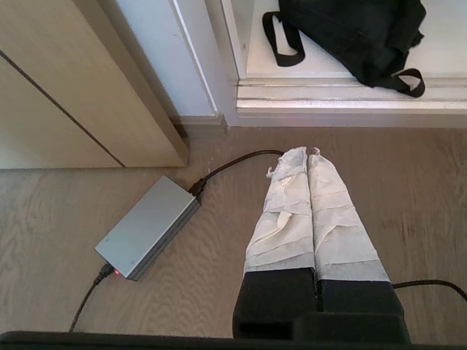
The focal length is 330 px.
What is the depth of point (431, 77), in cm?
79.9
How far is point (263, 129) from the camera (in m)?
0.849
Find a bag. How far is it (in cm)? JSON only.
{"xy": [351, 31], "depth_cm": 76.2}
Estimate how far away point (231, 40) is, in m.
0.736
